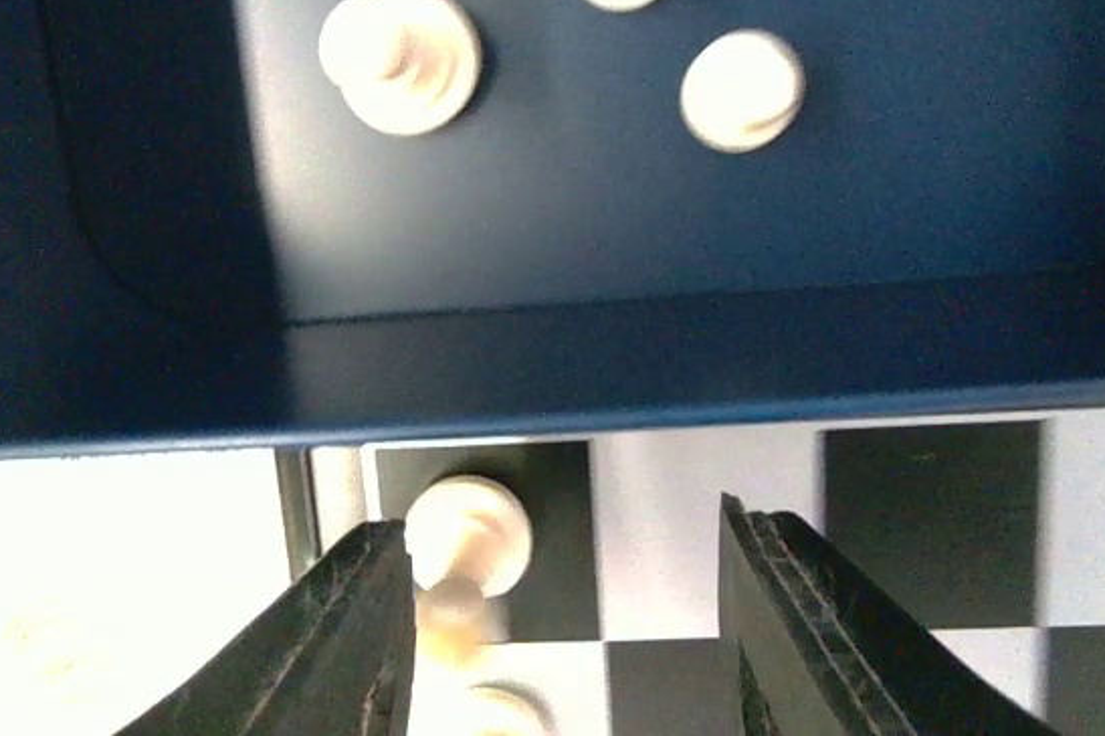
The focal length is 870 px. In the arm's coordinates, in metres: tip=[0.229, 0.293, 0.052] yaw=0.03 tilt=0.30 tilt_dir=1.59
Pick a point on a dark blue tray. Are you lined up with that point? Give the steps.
Dark blue tray: at (87, 245)
Going straight down, the gripper lands at: (585, 469)
Offset right in the image: about -0.077 m
Offset up in the image: about 0.031 m
Image right, in the arm's axes = (cos(yaw), sin(yaw)) = (cos(0.03), sin(0.03)) = (1.000, 0.030)
Image up, in the arm's axes = (-sin(yaw), cos(yaw)) = (-0.030, 1.000)
Move = offset right * image right + offset up * image up = -0.077 * (1.000, 0.030) + 0.031 * (-0.030, 1.000) = (-0.078, 0.029) m
Target = tip + move = (0.229, 0.293) + (-0.078, 0.029) = (0.151, 0.322) m
Length of the move = sqrt((-0.078)^2 + 0.029^2) = 0.083 m
Lined up (within 0.02 m)? 0.083 >= 0.02, so no
